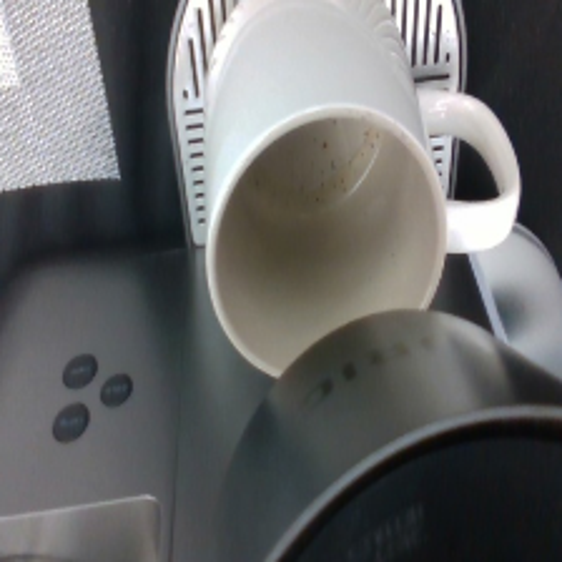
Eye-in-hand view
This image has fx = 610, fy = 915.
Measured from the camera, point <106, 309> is 0.325 m away.
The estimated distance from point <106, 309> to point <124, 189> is 0.051 m.
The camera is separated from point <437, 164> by 0.335 m.
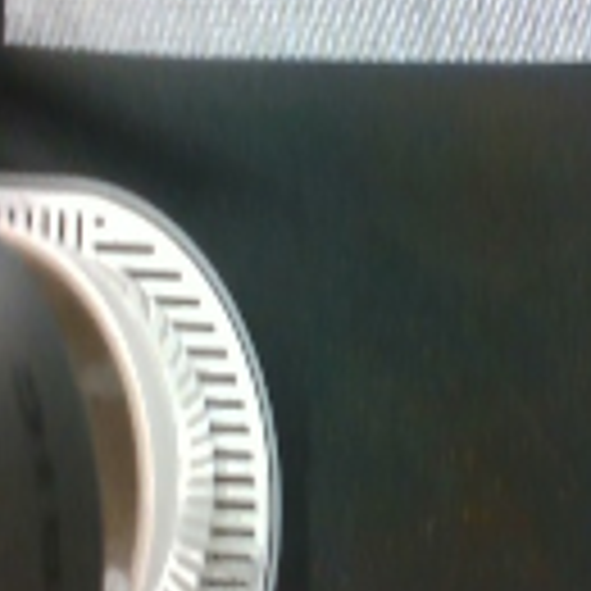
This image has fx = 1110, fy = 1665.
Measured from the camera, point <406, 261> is 0.405 m away.
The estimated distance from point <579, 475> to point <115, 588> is 0.179 m.
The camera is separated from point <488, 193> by 0.405 m.
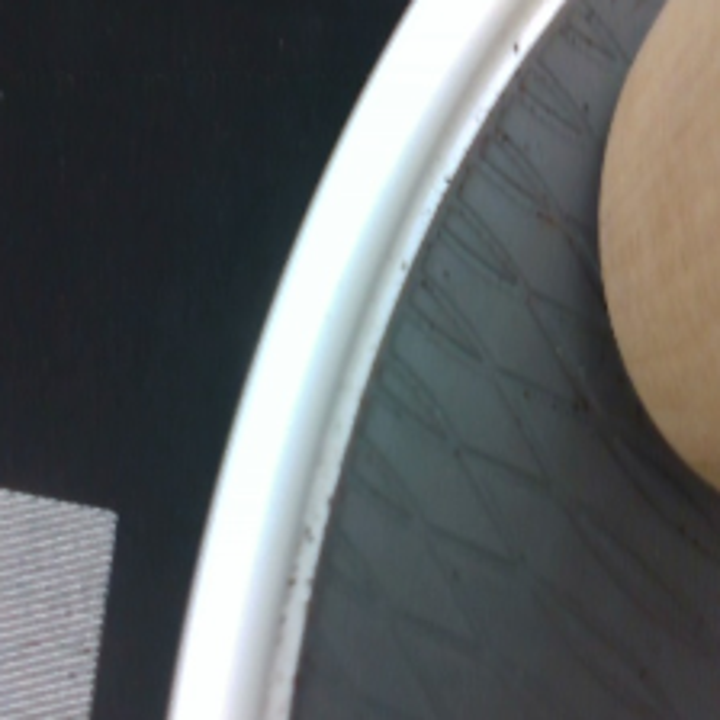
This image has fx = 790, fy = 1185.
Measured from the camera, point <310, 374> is 0.122 m away.
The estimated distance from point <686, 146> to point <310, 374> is 0.058 m.
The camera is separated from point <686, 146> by 0.090 m.
